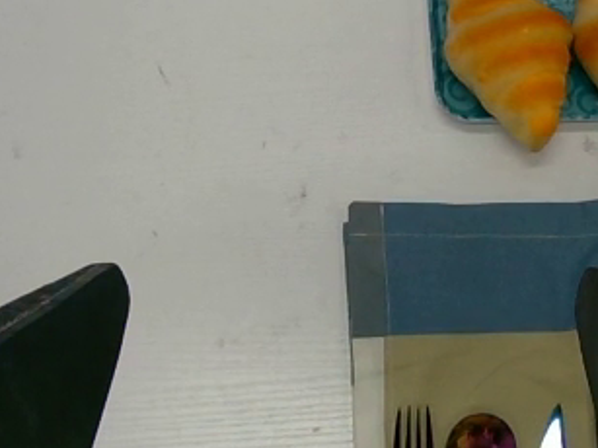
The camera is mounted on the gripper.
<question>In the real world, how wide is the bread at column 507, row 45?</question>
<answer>Best guess: 7.0 cm.</answer>
